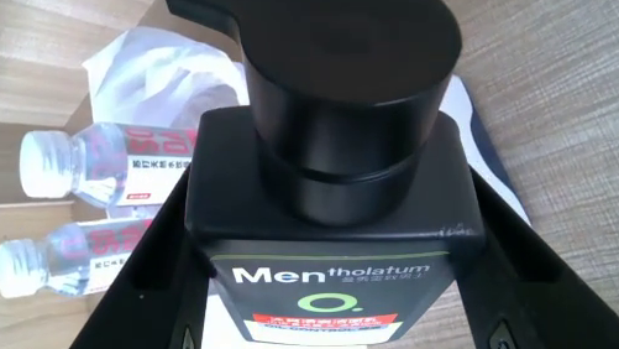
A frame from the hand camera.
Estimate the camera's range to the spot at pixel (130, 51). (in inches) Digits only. 9.9
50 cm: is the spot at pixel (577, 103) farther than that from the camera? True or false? false
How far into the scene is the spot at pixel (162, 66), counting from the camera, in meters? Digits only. 0.245
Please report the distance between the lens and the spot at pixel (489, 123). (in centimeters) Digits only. 23.8
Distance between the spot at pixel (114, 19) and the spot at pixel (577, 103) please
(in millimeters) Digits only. 461
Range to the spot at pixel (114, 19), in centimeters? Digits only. 45.3
